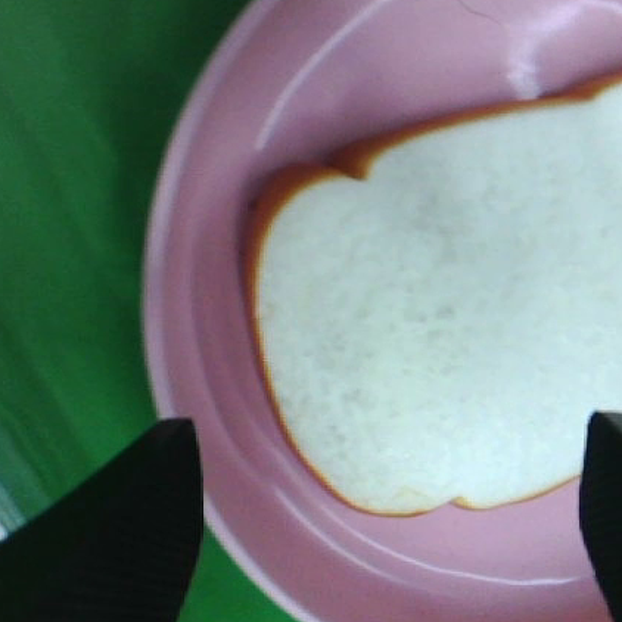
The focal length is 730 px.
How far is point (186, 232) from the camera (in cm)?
16.1
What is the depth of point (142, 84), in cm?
17.5
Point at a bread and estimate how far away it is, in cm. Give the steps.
Position in the image: (491, 274)
Endpoints: (464, 112), (559, 483)
Apparent size = √((559 − 464)² + (483 − 112)²) = 383 px
Actual size ≈ 10.0 cm
Depth = focal length × actual size ÷ apparent size = 730 × 10.0 ÷ 383 = 19.1 cm
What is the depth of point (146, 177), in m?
0.179
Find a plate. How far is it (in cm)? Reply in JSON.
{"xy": [357, 46], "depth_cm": 17.3}
